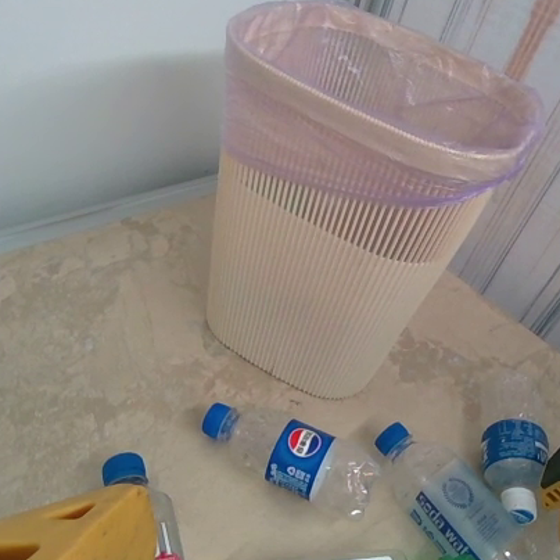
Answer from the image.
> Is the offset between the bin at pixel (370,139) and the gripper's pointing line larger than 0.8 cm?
yes
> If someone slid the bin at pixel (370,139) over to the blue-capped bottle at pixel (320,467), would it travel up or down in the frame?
down
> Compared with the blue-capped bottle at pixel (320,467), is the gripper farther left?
no
